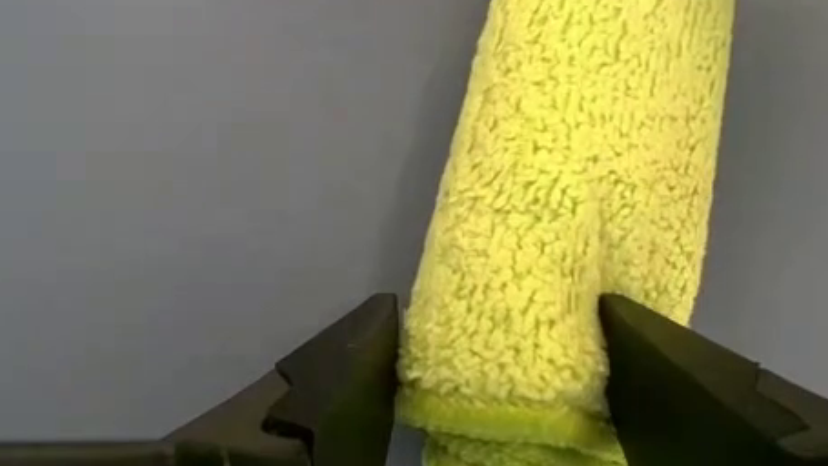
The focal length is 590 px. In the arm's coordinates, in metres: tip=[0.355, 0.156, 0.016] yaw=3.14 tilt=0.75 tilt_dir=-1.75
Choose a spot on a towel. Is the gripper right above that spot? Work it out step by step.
Towel: at (581, 197)
Spot straight below the gripper: (493, 319)
Gap right in the image ~ 0.016 m
Gap up in the image ~ 0.023 m
Image right, in the arm's axes = (cos(yaw), sin(yaw)) = (cos(3.14), sin(3.14)) = (-1.000, 0.002)
Image up, in the arm's axes = (-sin(yaw), cos(yaw)) = (-0.002, -1.000)
Move = gap right * image right + gap up * image up = 0.016 * (-1.000, 0.002) + 0.023 * (-0.002, -1.000) = (-0.016, -0.023) m
New position = tip + move = (0.355, 0.156) + (-0.016, -0.023) = (0.339, 0.133) m
Length of the move = sqrt((-0.016)**2 + (-0.023)**2) = 0.028 m
Lined up (within 0.02 m)? 0.028 >= 0.02, so no
